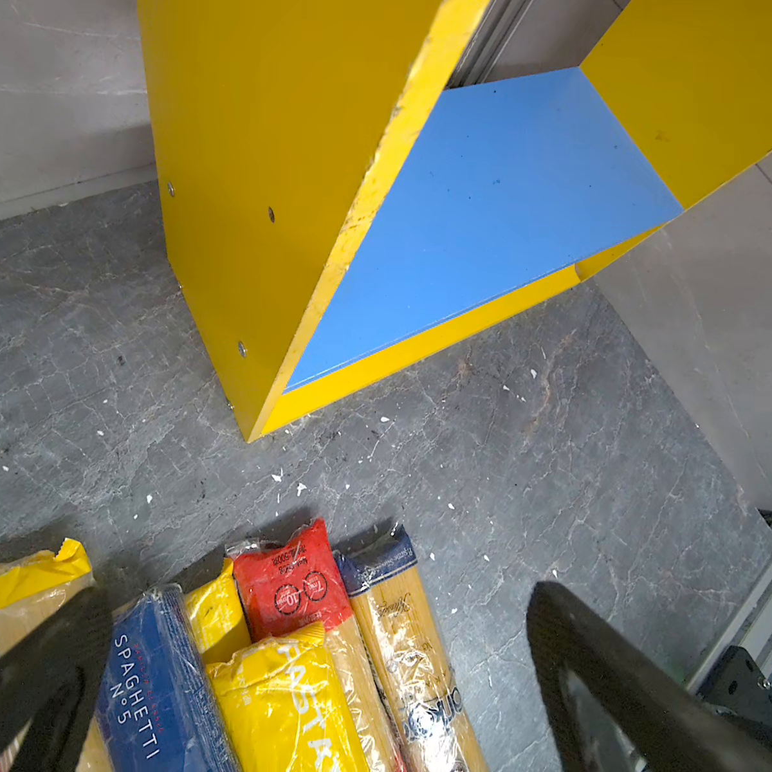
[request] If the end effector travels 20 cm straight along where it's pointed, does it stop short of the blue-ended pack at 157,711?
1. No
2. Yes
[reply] 1
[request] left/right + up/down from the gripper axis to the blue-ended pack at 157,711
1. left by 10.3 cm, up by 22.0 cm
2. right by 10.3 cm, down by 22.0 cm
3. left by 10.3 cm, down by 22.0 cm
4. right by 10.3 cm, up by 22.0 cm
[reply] 3
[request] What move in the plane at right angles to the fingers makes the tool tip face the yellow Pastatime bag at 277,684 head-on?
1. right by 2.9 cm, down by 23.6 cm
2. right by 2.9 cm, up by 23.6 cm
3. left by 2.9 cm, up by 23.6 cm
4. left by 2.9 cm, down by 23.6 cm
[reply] 4
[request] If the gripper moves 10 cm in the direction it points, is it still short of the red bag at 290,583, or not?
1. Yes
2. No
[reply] 1
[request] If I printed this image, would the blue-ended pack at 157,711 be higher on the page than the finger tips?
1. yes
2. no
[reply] 2
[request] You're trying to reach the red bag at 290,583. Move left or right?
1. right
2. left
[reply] 2
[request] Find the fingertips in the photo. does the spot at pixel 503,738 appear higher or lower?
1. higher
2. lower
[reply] 2
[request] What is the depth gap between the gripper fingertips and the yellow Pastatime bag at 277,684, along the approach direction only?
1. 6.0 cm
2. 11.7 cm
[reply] 2
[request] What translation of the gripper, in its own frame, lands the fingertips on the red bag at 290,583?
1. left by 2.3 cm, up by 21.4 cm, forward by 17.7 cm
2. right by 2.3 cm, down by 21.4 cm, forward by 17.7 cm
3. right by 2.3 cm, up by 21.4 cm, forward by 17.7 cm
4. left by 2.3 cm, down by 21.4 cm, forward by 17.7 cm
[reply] 4
